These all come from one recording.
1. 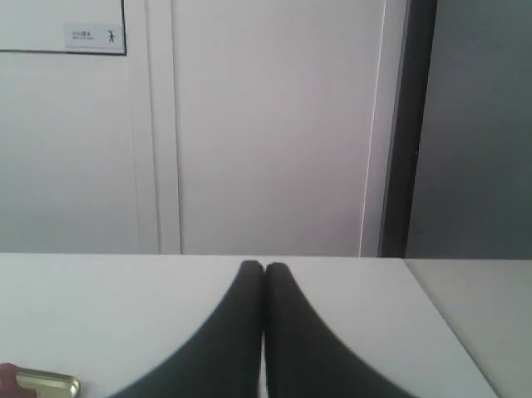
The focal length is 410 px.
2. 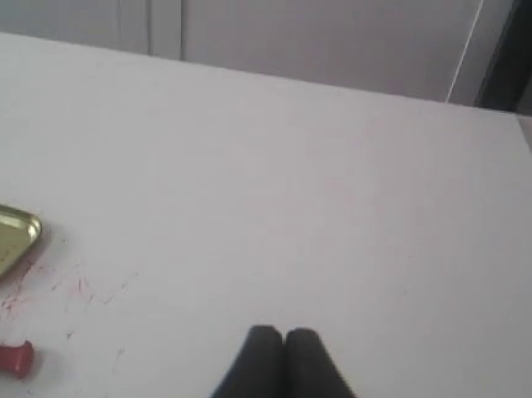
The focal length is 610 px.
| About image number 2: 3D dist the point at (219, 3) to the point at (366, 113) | 45.4 centimeters |
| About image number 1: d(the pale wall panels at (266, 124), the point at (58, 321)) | 65.0 centimeters |
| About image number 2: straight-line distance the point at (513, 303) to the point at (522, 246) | 7.8 centimeters |
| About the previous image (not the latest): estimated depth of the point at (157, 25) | 100.4 centimeters |
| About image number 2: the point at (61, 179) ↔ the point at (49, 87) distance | 17.2 centimeters |
